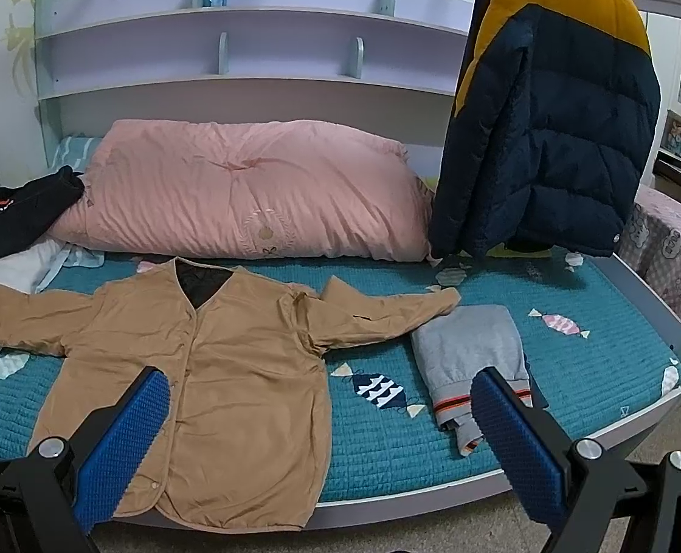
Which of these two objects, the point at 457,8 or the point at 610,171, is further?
the point at 457,8

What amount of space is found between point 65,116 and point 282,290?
1251mm

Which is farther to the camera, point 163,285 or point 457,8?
point 457,8

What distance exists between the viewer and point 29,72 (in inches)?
34.45

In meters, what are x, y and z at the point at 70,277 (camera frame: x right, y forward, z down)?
(-0.673, 0.767, 0.007)

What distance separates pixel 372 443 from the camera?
54.5 centimetres

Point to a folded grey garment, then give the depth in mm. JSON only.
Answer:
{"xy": [476, 357], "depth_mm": 631}

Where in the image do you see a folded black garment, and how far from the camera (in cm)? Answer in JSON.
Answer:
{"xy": [8, 217], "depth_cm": 66.6}

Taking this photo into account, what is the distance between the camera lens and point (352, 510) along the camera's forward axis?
50.8 cm

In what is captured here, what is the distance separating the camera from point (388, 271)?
950 mm

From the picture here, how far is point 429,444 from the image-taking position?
549mm

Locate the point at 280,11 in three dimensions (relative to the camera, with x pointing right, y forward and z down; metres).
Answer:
(-0.192, 1.045, -0.907)

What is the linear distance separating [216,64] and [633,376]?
1593 millimetres

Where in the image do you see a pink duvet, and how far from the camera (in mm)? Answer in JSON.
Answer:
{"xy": [245, 186], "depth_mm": 850}

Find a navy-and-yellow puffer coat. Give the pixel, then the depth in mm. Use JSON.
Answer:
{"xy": [555, 113], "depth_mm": 663}

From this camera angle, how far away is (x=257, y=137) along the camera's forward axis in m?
1.007

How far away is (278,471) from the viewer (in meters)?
0.471

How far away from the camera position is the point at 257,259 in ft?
2.924

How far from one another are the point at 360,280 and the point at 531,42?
652 mm

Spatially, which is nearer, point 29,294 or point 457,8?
point 29,294

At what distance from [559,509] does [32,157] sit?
5.365ft
